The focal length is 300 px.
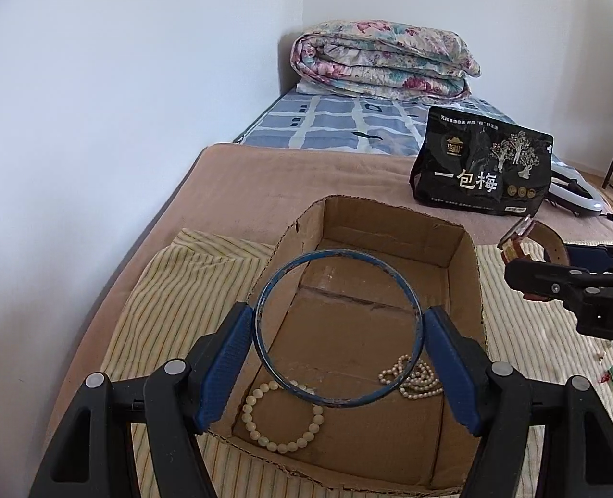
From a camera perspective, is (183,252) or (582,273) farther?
(183,252)

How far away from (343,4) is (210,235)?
56.80 inches

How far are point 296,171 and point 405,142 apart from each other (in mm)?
302

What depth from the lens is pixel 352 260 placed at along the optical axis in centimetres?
32.1

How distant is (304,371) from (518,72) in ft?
6.09

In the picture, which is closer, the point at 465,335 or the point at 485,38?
the point at 465,335

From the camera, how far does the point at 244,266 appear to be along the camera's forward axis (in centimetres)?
32.1

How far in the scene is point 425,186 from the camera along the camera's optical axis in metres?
0.41

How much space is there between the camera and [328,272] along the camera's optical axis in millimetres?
307

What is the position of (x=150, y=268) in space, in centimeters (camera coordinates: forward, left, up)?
(31.4, 18.4, -2.5)

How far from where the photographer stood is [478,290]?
0.22 meters

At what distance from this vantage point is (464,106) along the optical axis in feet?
3.48

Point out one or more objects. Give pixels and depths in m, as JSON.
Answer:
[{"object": "cardboard box", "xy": [471, 284], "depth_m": 0.235}, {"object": "bed", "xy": [247, 178], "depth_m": 0.473}]

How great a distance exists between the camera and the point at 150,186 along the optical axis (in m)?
0.39

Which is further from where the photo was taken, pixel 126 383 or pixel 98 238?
pixel 98 238

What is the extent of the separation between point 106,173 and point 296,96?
2.896ft

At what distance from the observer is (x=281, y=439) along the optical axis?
7.19 inches

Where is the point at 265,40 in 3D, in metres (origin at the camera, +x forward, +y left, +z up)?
(0.755, 0.145, 0.644)
